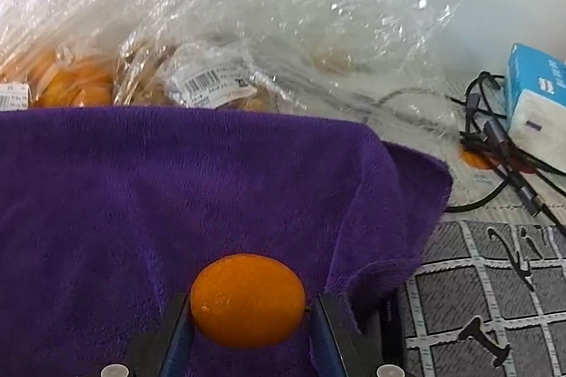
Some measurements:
How wide is the smooth oval orange fruit at column 246, row 300, so I know how far to open the claw?
Options: 3.5 cm | 7.5 cm
Answer: 3.5 cm
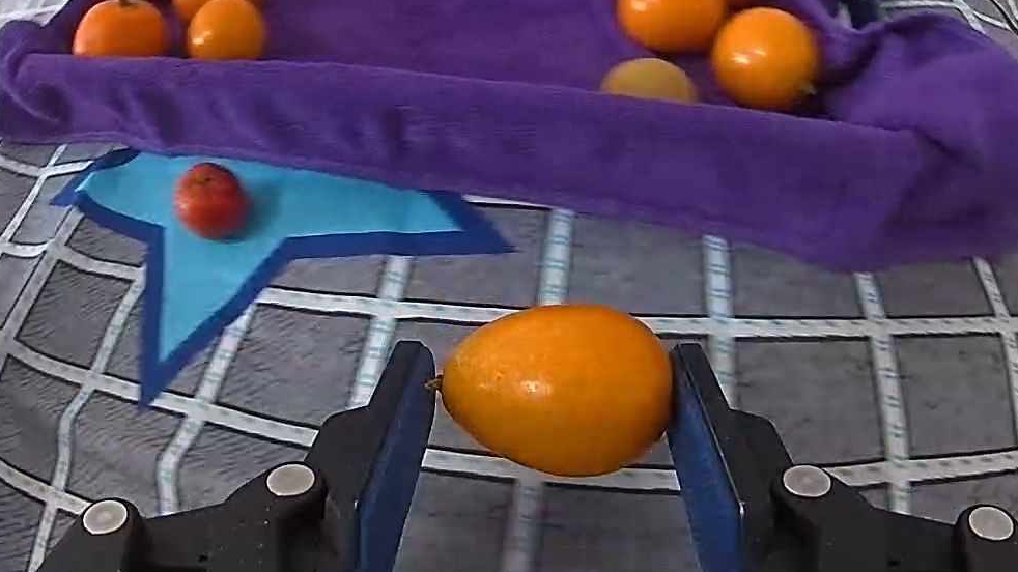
How wide is the yellowish fruit at column 567, row 391, so I know how far to open the claw?
Options: 4.0 cm | 5.9 cm
Answer: 4.0 cm
